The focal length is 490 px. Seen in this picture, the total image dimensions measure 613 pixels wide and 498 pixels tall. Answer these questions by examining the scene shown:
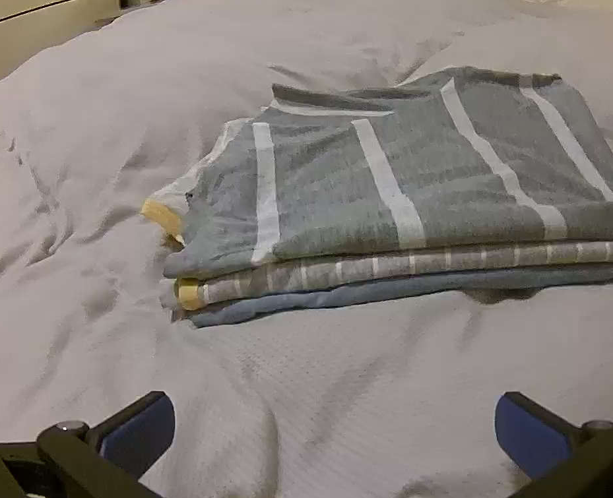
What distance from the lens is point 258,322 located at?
241 millimetres

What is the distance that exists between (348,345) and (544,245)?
4.48 inches

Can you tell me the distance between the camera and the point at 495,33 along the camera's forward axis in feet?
1.93

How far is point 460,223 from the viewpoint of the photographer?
23.6 centimetres

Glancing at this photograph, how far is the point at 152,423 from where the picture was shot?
12.2cm

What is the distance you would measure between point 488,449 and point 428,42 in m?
0.58

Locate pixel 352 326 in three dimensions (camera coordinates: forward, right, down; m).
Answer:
(0.223, 0.021, 0.035)

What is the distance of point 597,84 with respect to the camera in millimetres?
407

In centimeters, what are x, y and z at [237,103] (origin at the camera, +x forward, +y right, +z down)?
(50.5, -7.4, -15.3)

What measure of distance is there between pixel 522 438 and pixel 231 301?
0.17m

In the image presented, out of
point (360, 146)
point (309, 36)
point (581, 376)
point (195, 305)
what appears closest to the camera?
point (581, 376)

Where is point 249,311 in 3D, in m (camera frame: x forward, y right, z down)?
(0.244, -0.029, 0.031)

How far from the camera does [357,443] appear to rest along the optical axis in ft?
0.57

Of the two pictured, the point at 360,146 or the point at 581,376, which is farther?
the point at 360,146

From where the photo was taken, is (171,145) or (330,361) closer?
(330,361)

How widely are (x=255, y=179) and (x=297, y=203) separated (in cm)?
4.5

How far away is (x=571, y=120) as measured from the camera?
0.33m

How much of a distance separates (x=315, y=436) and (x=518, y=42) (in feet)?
1.83

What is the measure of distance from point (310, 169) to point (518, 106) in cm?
17.5

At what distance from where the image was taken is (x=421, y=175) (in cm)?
30.4

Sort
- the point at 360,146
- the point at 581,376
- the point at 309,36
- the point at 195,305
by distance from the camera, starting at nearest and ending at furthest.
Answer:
the point at 581,376, the point at 195,305, the point at 360,146, the point at 309,36

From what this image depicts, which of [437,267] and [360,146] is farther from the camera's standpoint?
[360,146]

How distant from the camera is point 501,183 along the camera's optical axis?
10.84 inches
